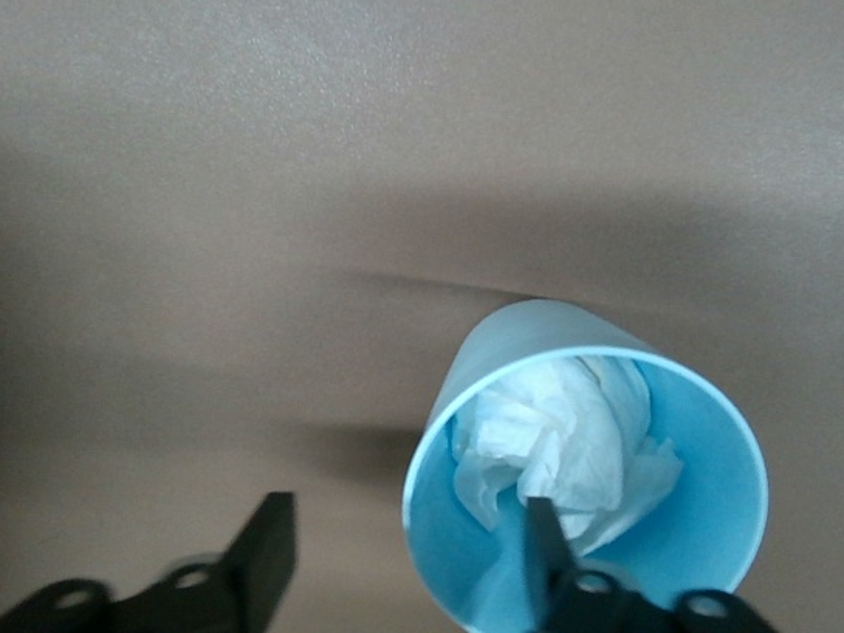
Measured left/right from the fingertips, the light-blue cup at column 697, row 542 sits 2.7 inches to the right.
